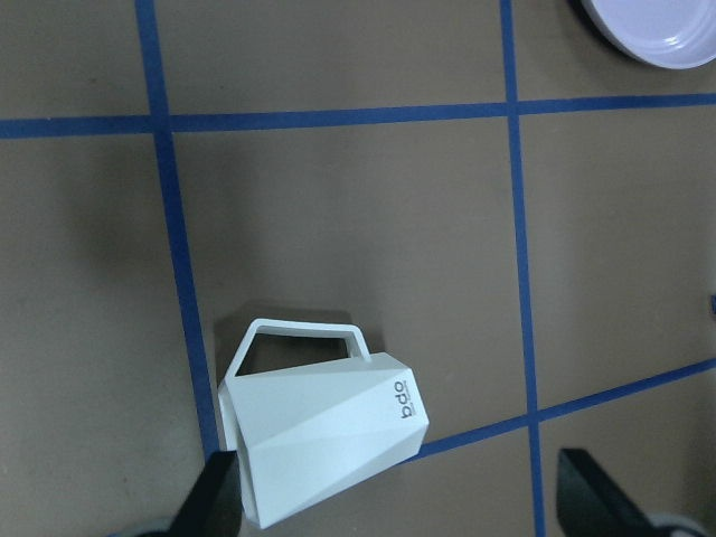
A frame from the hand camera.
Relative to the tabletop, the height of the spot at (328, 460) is 7.4cm.
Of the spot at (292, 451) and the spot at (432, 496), the spot at (432, 496) is lower.
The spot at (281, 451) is 7.6cm above the tabletop.
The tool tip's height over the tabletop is 18.1cm.
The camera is 32.0cm above the tabletop.
